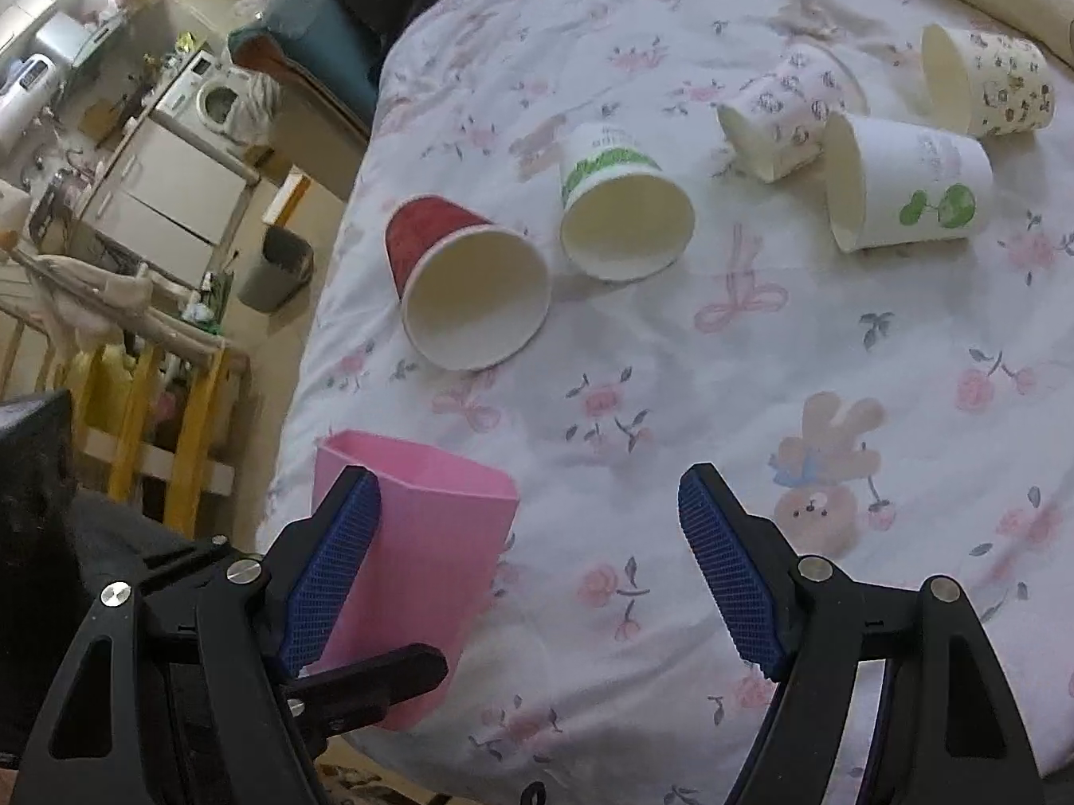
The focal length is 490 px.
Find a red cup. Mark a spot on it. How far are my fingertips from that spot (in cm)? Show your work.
Where the fingertips would meet: at (532, 480), depth ≈ 12.9 cm
Red cup: at (470, 283), depth ≈ 26.4 cm
Ahead = object depth − fingertip depth = 26.4 − 12.9 = 13.5 cm
Right of the fingertips ≈ -3.2 cm
Down from the fingertips ≈ -7.0 cm
Distance = √(ahead² + right² + down²) = √(13.5² + (-3.2)² + (-7.0)²) = 15.5 cm
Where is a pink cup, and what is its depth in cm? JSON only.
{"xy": [421, 585], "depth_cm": 12.1}
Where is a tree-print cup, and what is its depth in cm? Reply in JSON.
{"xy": [899, 182], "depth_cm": 15.6}
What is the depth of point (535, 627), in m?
0.210
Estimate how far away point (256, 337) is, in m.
1.556
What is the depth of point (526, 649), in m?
0.205
